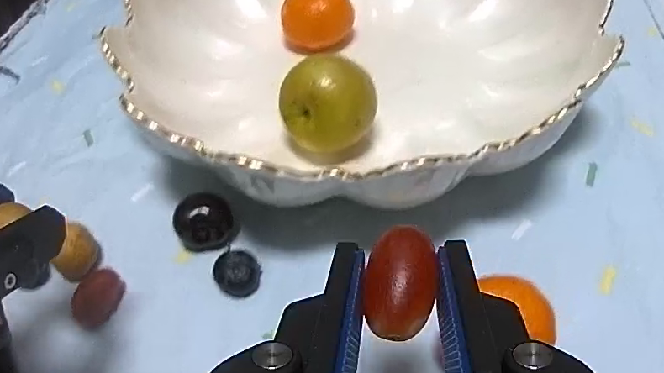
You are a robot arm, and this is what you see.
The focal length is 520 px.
(1) If the camera fired its flash, would the green apple catch less of that light than the oval red fruit seen at column 398, row 275?
Solution: yes
(2) If the photo is rotated 90 degrees clockwise, which ends up farther right: the oval red fruit seen at column 398, row 275 or the green apple?
Solution: the green apple
(3) With image rows numbered from the top starting at zero, is the row number of the green apple larger than that of the oval red fruit seen at column 398, row 275?
Solution: no
(4) Under the convention that brightness falls off with distance from the lens in a depth image, which object shows up more dimly, the green apple or the oval red fruit seen at column 398, row 275?
Solution: the green apple
